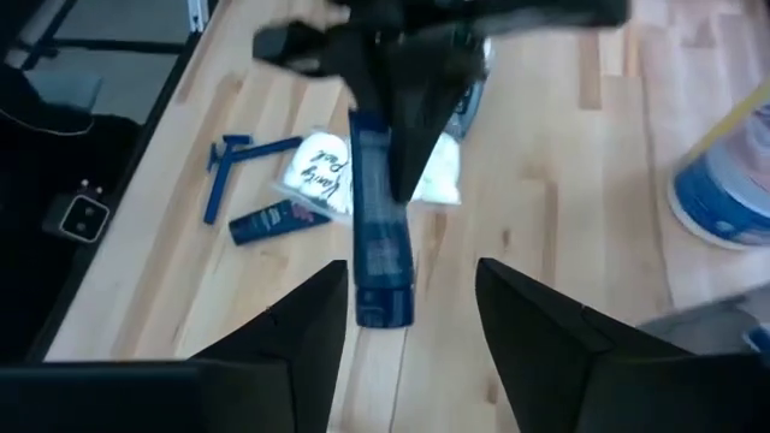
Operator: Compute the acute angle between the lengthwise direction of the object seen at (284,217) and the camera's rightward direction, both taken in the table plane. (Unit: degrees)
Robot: 18°.
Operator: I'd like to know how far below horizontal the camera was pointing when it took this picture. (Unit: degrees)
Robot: 66°.
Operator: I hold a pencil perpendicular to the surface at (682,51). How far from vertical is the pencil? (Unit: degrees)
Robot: 0°.
